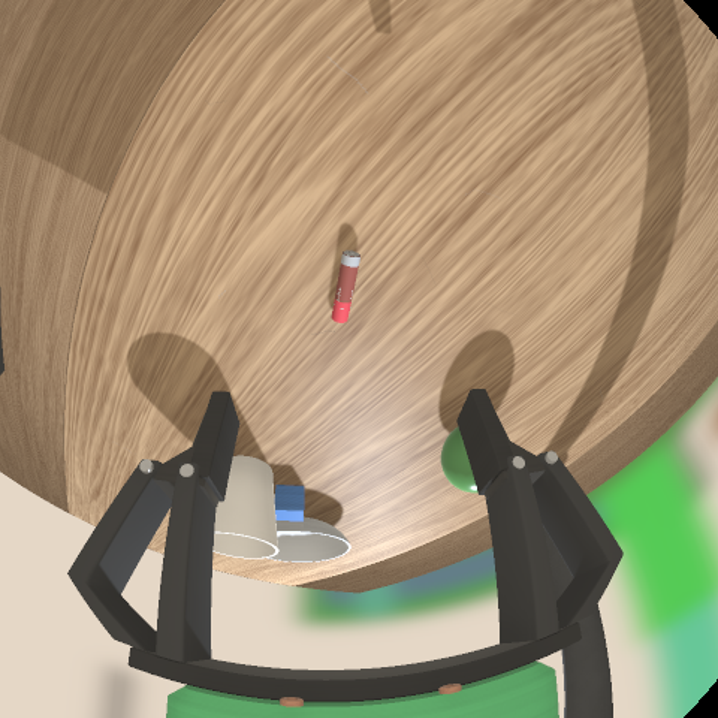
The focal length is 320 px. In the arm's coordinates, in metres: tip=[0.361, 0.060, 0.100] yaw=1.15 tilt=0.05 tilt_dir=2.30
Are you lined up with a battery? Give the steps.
Battery: at (346, 286)
Where the gripper would land: (339, 302)
Offset right in the image: about 0.004 m
Offset up in the image: about 0.011 m
Image right, in the arm's axes = (cos(yaw), sin(yaw)) = (cos(1.15), sin(1.15)) = (0.408, 0.913)
Image up, in the arm's axes = (-sin(yaw), cos(yaw)) = (-0.913, 0.408)
Move = offset right * image right + offset up * image up = 0.004 * (0.408, 0.913) + 0.011 * (-0.913, 0.408) = (-0.008, 0.008) m
Goal = tip + move = (0.361, 0.060) + (-0.008, 0.008) = (0.353, 0.068) m
Length of the move = sqrt((-0.008)^2 + 0.008^2) = 0.011 m
Lined up (within 0.02 m)? 0.011 < 0.02, so yes
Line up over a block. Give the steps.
Block: at (289, 503)
Where the gripper would land: (339, 302)
Offset right in the image: about -0.048 m
Offset up in the image: about -0.228 m
Image right, in the arm's axes = (cos(yaw), sin(yaw)) = (cos(1.15), sin(1.15)) = (0.408, 0.913)
Image up, in the arm's axes = (-sin(yaw), cos(yaw)) = (-0.913, 0.408)
Move = offset right * image right + offset up * image up = -0.048 * (0.408, 0.913) + (-0.228) * (-0.913, 0.408) = (0.189, -0.137) m
Goal = tip + move = (0.361, 0.060) + (0.189, -0.137) = (0.550, -0.077) m
Length of the move = sqrt(0.189^2 + (-0.137)^2) = 0.233 m
Lined up before the move (within 0.02 m)? 0.233 >= 0.02, so no
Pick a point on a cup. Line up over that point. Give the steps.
Cup: at (247, 512)
Where the gripper would land: (339, 302)
Offset right in the image: about -0.077 m
Offset up in the image: about -0.166 m
Image right, in the arm's axes = (cos(yaw), sin(yaw)) = (cos(1.15), sin(1.15)) = (0.408, 0.913)
Image up, in the arm's axes = (-sin(yaw), cos(yaw)) = (-0.913, 0.408)
Move = offset right * image right + offset up * image up = -0.077 * (0.408, 0.913) + (-0.166) * (-0.913, 0.408) = (0.120, -0.138) m
Goal = tip + move = (0.361, 0.060) + (0.120, -0.138) = (0.481, -0.078) m
Length of the move = sqrt(0.120^2 + (-0.138)^2) = 0.183 m
Lined up before the move (within 0.02 m)? 0.183 >= 0.02, so no
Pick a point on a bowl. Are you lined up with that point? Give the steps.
Bowl: at (308, 542)
Where the gripper would land: (339, 302)
Offset right in the image: about -0.035 m
Offset up in the image: about -0.404 m
Image right, in the arm's axes = (cos(yaw), sin(yaw)) = (cos(1.15), sin(1.15)) = (0.408, 0.913)
Image up, in the arm's axes = (-sin(yaw), cos(yaw)) = (-0.913, 0.408)
Move = offset right * image right + offset up * image up = -0.035 * (0.408, 0.913) + (-0.404) * (-0.913, 0.408) = (0.355, -0.197) m
Goal = tip + move = (0.361, 0.060) + (0.355, -0.197) = (0.716, -0.137) m
Length of the move = sqrt(0.355^2 + (-0.197)^2) = 0.406 m
Lined up (within 0.02 m)? 0.406 >= 0.02, so no
